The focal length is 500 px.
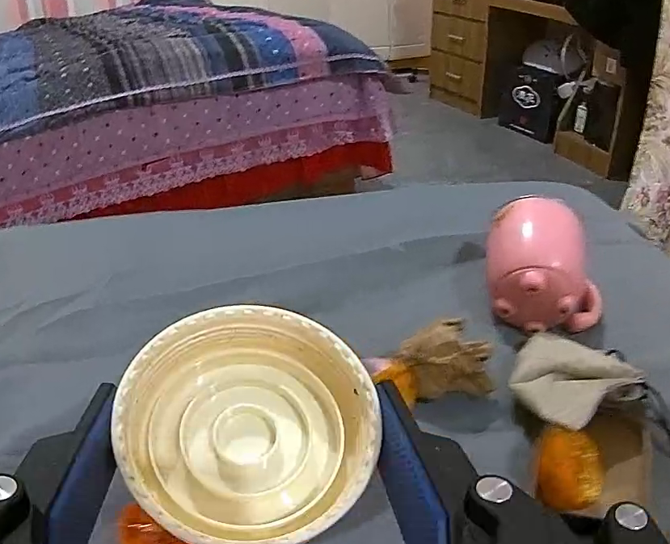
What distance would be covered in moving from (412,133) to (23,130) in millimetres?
1604

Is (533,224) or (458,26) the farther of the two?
(458,26)

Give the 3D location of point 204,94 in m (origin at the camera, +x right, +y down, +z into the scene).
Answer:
(-0.281, -0.400, 1.043)

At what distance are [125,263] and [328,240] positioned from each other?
16.3 cm

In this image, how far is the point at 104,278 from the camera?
0.352m

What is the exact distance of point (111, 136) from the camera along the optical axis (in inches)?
38.29

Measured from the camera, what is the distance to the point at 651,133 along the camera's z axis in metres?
1.001

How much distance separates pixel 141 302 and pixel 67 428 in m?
0.112

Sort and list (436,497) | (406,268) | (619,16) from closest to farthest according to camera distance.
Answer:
(436,497), (406,268), (619,16)

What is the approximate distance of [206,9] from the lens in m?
1.567

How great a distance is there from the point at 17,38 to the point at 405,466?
219.1 cm

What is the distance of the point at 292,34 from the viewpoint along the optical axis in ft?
3.808

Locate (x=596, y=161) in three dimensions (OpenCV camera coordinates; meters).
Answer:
(1.100, -0.440, 1.829)

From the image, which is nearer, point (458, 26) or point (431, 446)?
point (431, 446)

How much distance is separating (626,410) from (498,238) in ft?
0.481

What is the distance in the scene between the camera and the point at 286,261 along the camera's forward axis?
1.227ft

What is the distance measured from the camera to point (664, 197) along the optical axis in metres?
1.036

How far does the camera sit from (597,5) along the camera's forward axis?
139.5 cm

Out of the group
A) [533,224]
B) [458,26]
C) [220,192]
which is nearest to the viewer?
[533,224]

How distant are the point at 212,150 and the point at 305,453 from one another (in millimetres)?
1099

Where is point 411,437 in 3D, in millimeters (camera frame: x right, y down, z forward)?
(16, 32, 95)

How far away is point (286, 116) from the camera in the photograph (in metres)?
1.178

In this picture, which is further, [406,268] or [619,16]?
[619,16]
